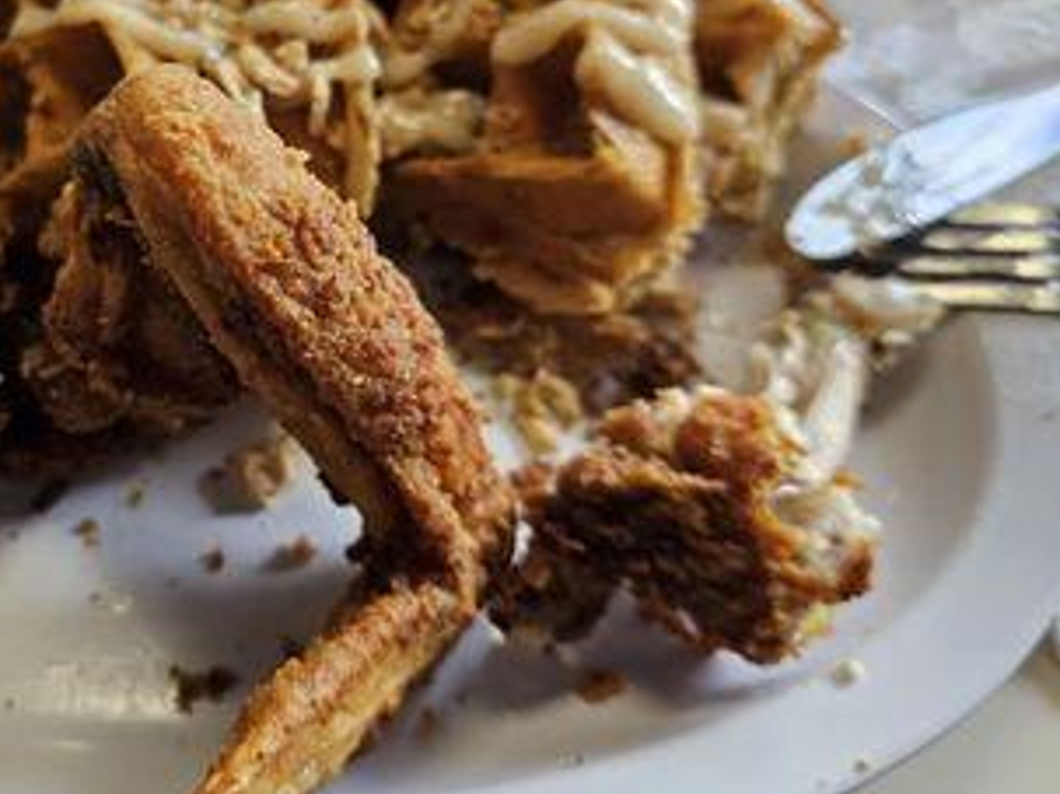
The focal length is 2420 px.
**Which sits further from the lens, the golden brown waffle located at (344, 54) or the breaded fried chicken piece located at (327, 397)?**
The golden brown waffle sits farther back.

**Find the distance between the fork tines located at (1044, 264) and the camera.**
Maybe 38.3 cm.

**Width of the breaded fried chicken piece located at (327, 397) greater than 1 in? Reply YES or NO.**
YES

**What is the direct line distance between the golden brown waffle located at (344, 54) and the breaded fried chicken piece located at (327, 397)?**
Just about 7.8 cm.

